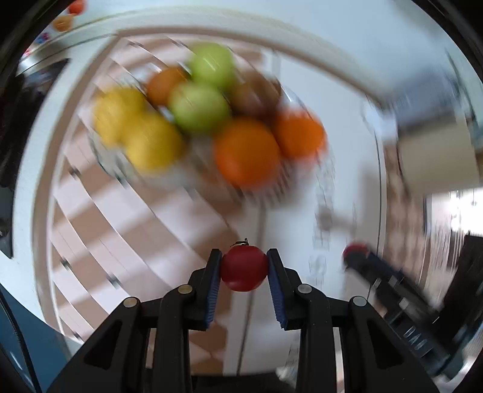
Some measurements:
A straight line from the small red fruit at (243, 268) to the dark brown fruit at (256, 97) would be 151 mm long.
Between the dark brown fruit at (256, 97) and the small red fruit at (243, 268), the one more in the foreground is the small red fruit.
A gripper closing on the small red fruit at (243, 268) needs an opening of about 30 mm.
